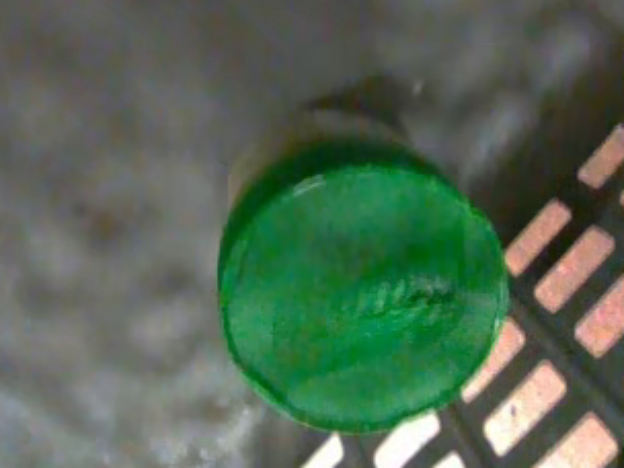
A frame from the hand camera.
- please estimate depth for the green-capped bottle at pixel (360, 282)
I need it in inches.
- 5.7 in
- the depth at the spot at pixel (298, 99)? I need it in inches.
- 8.4 in
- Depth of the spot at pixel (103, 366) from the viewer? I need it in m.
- 0.241 m
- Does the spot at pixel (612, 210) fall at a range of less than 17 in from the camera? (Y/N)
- Y
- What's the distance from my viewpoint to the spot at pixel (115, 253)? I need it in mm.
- 227 mm
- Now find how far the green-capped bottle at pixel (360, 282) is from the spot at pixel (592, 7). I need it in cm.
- 12.9 cm
